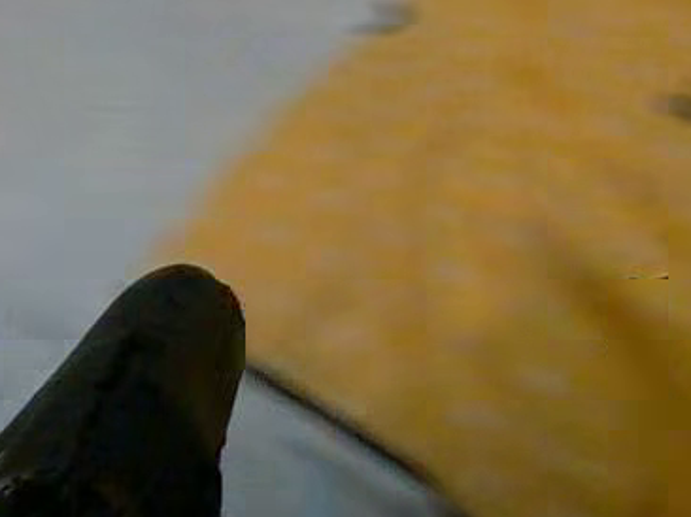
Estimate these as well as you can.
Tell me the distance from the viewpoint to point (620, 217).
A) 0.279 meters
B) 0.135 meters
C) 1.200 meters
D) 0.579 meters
A

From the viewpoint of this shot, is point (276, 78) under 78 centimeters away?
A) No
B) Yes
B

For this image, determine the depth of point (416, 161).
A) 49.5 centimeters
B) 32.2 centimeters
B

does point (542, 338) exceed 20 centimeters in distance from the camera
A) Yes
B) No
A

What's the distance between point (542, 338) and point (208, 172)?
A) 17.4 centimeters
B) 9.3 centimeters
A

